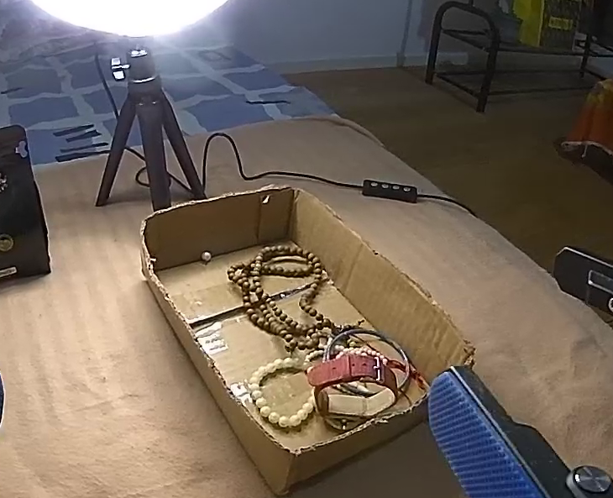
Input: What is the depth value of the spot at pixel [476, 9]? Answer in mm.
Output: Maybe 1775 millimeters.
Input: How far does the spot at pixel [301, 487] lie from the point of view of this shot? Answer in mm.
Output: Somewhere near 322 millimeters.
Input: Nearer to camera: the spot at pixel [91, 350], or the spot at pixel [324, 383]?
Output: That's the spot at pixel [324, 383].
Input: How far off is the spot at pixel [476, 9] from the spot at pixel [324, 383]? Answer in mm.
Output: They're about 1872 millimeters apart.
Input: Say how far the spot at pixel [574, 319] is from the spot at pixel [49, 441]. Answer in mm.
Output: About 502 millimeters.
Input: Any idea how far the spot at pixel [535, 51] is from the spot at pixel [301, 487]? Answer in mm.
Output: Around 2236 millimeters.
